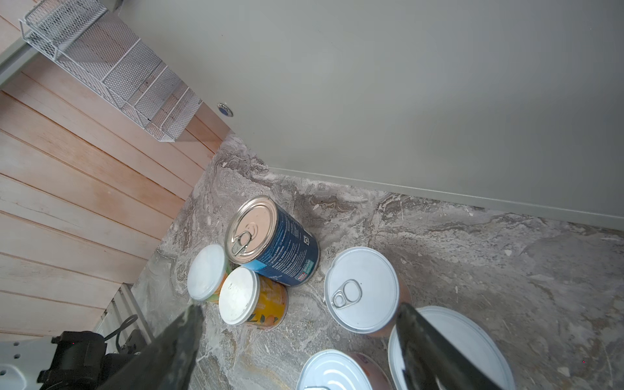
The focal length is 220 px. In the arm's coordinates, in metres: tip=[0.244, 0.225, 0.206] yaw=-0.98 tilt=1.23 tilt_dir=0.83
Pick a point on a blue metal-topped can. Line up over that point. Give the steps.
Blue metal-topped can: at (269, 244)
Spot straight below the gripper: (400, 351)
Offset right in the image ≈ -0.090 m
Offset up in the image ≈ 0.090 m
Image right, in the arm's axes = (cos(yaw), sin(yaw)) = (cos(-0.98), sin(-0.98)) = (0.557, -0.830)
Image up, in the arm's axes = (-sin(yaw), cos(yaw)) = (0.830, 0.557)
Move = offset right × image right + offset up × image up = -0.090 × (0.557, -0.830) + 0.090 × (0.830, 0.557) = (0.025, 0.125) m
Target = tip + move = (0.244, 0.225) + (0.025, 0.125) = (0.269, 0.350) m
Length of the move = √(0.025² + 0.125²) = 0.127 m
Lined up already (within 0.02 m)? 0.127 ≥ 0.02, so no
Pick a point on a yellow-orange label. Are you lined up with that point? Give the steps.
Yellow-orange label: at (269, 310)
Spot straight below the gripper: (400, 351)
Offset right in the image ≈ -0.142 m
Offset up in the image ≈ 0.046 m
Image right, in the arm's axes = (cos(yaw), sin(yaw)) = (cos(-0.98), sin(-0.98)) = (0.557, -0.830)
Image up, in the arm's axes = (-sin(yaw), cos(yaw)) = (0.830, 0.557)
Move = offset right × image right + offset up × image up = -0.142 × (0.557, -0.830) + 0.046 × (0.830, 0.557) = (-0.041, 0.143) m
Target = tip + move = (0.244, 0.225) + (-0.041, 0.143) = (0.203, 0.368) m
Length of the move = √((-0.041)² + 0.143²) = 0.149 m
Lined up (within 0.02 m)? 0.149 ≥ 0.02, so no
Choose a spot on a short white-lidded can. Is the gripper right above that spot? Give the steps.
Short white-lidded can: at (334, 370)
Spot straight below the gripper: (400, 351)
Offset right in the image ≈ -0.047 m
Offset up in the image ≈ -0.014 m
Image right, in the arm's axes = (cos(yaw), sin(yaw)) = (cos(-0.98), sin(-0.98)) = (0.557, -0.830)
Image up, in the arm's axes = (-sin(yaw), cos(yaw)) = (0.830, 0.557)
Move = offset right × image right + offset up × image up = -0.047 × (0.557, -0.830) + (-0.014) × (0.830, 0.557) = (-0.038, 0.031) m
Target = tip + move = (0.244, 0.225) + (-0.038, 0.031) = (0.206, 0.256) m
Length of the move = √((-0.038)² + 0.031²) = 0.049 m
Lined up (within 0.02 m)? 0.049 ≥ 0.02, so no
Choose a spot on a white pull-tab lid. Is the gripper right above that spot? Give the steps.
White pull-tab lid: at (360, 278)
Spot straight below the gripper: (400, 351)
Offset right in the image ≈ -0.009 m
Offset up in the image ≈ 0.053 m
Image right, in the arm's axes = (cos(yaw), sin(yaw)) = (cos(-0.98), sin(-0.98)) = (0.557, -0.830)
Image up, in the arm's axes = (-sin(yaw), cos(yaw)) = (0.830, 0.557)
Move = offset right × image right + offset up × image up = -0.009 × (0.557, -0.830) + 0.053 × (0.830, 0.557) = (0.039, 0.037) m
Target = tip + move = (0.244, 0.225) + (0.039, 0.037) = (0.283, 0.262) m
Length of the move = √(0.039² + 0.037²) = 0.054 m
Lined up (within 0.02 m)? 0.054 ≥ 0.02, so no
